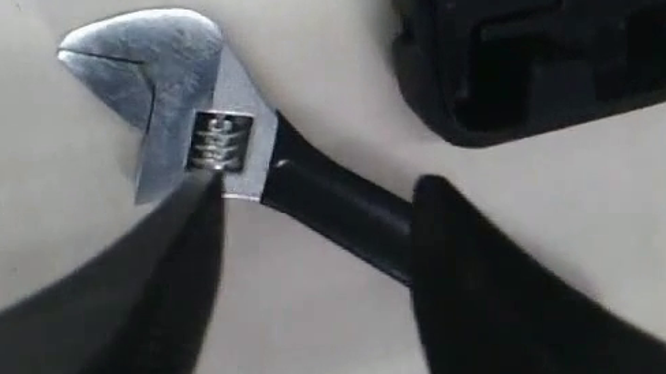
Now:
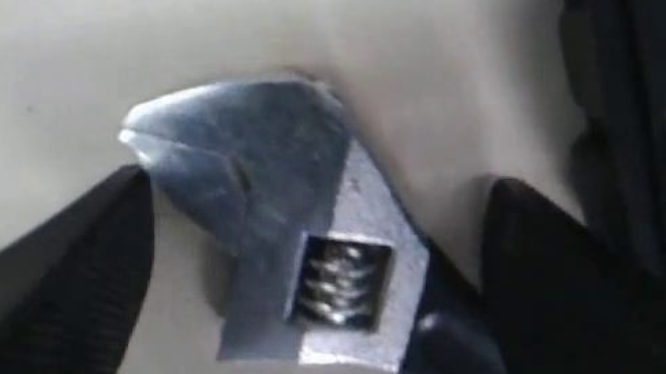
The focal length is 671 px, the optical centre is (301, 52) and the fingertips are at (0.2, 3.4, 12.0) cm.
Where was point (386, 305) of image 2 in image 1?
[251, 155]
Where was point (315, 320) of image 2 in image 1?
[203, 169]
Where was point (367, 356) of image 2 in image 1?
[238, 192]
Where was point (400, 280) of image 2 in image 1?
[259, 138]
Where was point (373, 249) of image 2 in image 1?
[240, 119]
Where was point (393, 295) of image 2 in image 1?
[255, 149]
